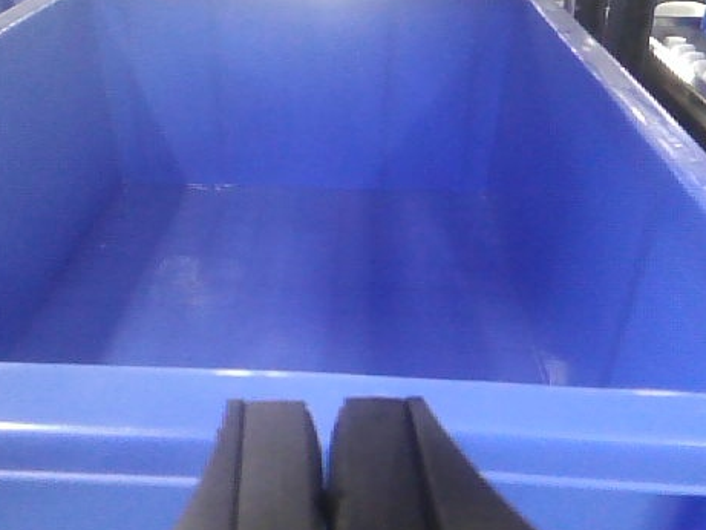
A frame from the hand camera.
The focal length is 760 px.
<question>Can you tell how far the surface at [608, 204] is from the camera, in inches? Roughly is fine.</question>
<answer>Approx. 14 in</answer>
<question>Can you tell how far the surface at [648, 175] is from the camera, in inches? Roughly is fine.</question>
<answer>Approx. 12 in</answer>
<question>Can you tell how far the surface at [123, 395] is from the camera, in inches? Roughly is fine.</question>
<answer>Approx. 7 in</answer>
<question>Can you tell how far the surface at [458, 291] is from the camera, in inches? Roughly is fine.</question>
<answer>Approx. 20 in</answer>
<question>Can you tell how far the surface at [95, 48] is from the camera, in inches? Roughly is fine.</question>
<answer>Approx. 22 in</answer>
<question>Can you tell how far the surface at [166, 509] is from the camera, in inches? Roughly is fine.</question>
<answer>Approx. 7 in</answer>
